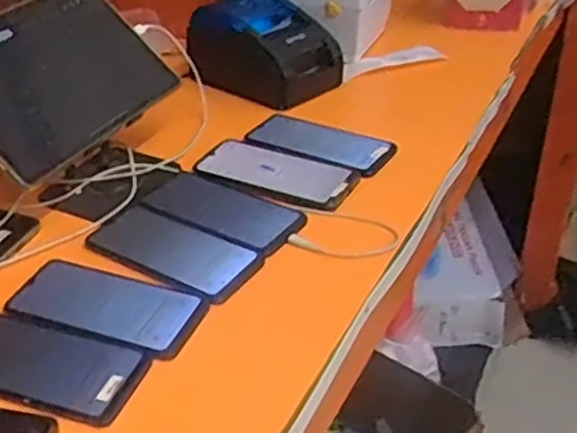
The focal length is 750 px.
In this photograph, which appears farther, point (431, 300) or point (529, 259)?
point (529, 259)

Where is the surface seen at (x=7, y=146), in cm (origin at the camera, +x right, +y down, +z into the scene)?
(-33.1, -8.2, 87.9)

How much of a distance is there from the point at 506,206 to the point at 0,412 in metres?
1.429

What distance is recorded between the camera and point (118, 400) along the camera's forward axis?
0.545m

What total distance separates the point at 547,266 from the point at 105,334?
1434 mm

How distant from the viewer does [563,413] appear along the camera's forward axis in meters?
1.722

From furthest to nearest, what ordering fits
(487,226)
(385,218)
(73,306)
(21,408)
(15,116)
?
(487,226)
(385,218)
(15,116)
(73,306)
(21,408)

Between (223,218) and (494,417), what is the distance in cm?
117.8

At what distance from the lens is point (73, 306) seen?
0.629 metres

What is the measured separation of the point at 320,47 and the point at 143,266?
48.7 cm

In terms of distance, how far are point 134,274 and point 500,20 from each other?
34.84 inches

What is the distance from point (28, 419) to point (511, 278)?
137.5 cm

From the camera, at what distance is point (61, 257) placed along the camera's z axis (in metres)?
0.681

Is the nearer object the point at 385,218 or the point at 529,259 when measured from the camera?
the point at 385,218

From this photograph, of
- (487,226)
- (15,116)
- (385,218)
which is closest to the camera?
(15,116)

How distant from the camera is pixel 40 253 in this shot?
2.269ft

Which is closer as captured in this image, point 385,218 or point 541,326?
point 385,218

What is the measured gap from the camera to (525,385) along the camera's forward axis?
5.671 ft

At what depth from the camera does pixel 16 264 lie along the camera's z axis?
0.671 metres

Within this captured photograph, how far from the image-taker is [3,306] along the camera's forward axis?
62.9 cm

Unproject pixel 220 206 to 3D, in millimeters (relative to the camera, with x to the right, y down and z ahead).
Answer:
(-67, -10, 749)

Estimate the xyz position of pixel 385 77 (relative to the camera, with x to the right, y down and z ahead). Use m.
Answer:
(0.144, -0.206, 1.125)

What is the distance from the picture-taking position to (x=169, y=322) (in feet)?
2.007
